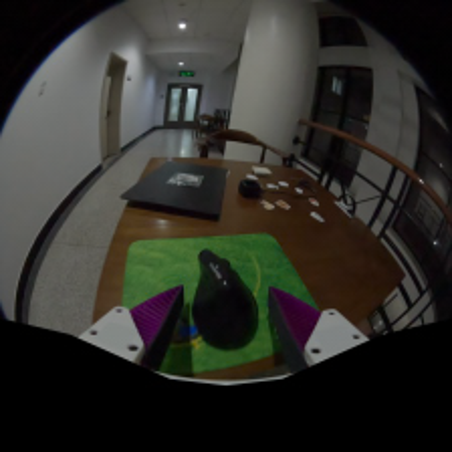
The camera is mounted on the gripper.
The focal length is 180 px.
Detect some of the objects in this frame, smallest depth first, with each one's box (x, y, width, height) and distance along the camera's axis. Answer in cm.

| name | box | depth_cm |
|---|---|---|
| black computer mouse | [192, 250, 66, 99] | 14.7 |
| green mouse pad | [123, 234, 194, 141] | 23.1 |
| black laptop | [121, 161, 107, 59] | 41.1 |
| small white card piece | [260, 200, 14, 10] | 43.2 |
| small black round object | [238, 180, 24, 18] | 43.3 |
| small white card piece | [252, 165, 20, 11] | 59.9 |
| wooden chair | [198, 129, 93, 36] | 125.4 |

